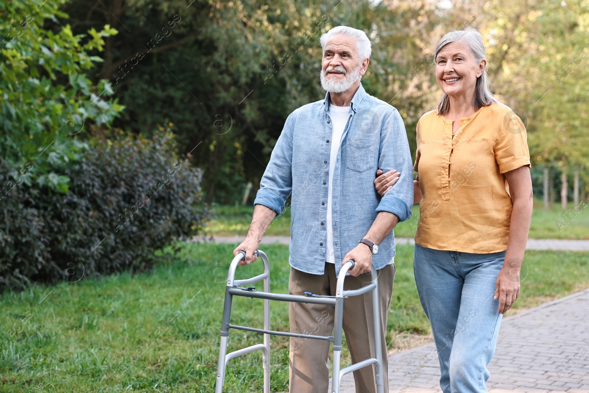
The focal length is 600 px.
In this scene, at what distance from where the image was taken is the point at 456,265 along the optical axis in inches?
118

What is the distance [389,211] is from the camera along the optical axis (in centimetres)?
290

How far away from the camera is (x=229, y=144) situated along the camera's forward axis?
2273cm

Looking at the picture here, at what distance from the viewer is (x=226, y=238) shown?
13.4 metres

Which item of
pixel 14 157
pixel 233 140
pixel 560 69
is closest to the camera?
pixel 14 157

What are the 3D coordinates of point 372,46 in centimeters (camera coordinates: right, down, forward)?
(225, -432, 1735)

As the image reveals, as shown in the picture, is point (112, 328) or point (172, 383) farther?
point (112, 328)

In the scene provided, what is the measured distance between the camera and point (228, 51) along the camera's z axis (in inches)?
579

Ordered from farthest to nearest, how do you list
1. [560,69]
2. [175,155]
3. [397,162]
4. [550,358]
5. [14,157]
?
[560,69] → [175,155] → [14,157] → [550,358] → [397,162]

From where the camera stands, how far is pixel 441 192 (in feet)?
9.93

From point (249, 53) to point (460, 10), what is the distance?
11.8 meters

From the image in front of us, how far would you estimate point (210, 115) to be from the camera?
20.7 meters

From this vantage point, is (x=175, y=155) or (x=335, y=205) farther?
(x=175, y=155)

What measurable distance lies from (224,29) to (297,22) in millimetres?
1985

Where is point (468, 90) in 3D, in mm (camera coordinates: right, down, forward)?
(877, -535, 3040)

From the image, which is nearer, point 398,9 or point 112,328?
point 112,328

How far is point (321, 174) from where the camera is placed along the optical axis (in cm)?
314

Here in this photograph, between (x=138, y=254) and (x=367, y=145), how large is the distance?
20.7ft

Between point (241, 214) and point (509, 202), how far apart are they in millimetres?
17172

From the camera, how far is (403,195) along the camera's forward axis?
2946mm

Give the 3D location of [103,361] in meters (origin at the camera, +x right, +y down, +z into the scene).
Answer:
(-1.50, 1.30, 4.76)

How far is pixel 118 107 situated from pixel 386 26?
13.9 metres

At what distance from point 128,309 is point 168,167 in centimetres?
326
